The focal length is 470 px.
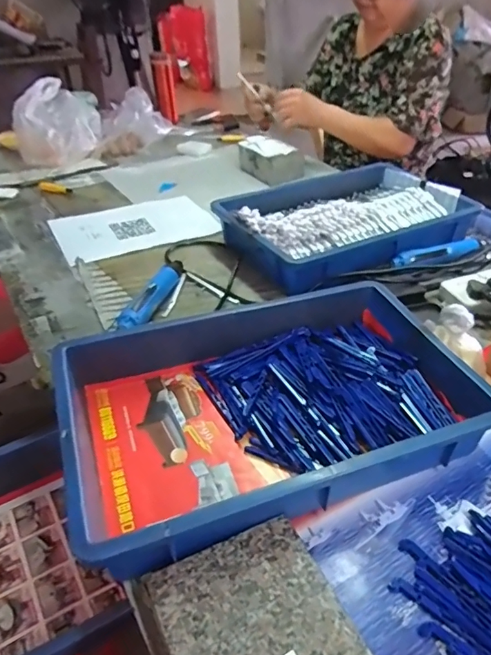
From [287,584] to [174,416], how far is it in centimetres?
25.0

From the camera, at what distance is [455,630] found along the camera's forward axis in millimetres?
350

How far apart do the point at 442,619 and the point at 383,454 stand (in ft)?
0.480

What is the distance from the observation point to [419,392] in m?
0.554

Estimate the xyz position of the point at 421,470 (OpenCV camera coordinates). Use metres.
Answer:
(0.195, 0.158, 0.489)

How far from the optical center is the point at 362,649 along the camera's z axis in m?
0.328

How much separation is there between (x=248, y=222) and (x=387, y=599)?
624 millimetres

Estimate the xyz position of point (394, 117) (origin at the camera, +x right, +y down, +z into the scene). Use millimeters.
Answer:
(368, -503, 1186)

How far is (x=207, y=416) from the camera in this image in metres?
0.567

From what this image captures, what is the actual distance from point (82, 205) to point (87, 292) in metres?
0.379

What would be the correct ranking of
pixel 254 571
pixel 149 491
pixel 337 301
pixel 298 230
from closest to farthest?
pixel 254 571
pixel 149 491
pixel 337 301
pixel 298 230

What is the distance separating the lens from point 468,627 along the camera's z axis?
349 millimetres

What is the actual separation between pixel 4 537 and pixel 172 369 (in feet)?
1.013

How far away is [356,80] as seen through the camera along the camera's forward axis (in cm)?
130.6

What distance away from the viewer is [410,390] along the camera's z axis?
1.820ft

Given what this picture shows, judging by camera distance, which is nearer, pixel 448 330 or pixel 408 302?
pixel 448 330

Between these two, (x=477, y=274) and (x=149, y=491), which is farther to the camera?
(x=477, y=274)

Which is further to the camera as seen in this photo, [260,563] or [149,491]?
[149,491]

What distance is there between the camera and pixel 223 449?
1.714 feet

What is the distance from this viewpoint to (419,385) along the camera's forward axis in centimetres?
56.2

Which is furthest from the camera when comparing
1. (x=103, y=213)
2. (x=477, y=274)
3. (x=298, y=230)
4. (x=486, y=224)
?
(x=486, y=224)

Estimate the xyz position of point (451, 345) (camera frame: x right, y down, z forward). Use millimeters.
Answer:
(267, 25, 587)

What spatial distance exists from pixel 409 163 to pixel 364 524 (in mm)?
1128
